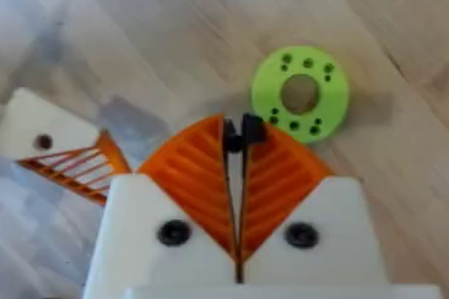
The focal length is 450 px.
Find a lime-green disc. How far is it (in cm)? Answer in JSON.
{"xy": [298, 94], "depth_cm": 41.3}
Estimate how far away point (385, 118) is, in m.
0.417
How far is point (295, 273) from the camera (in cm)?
12.3
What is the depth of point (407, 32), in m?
0.416
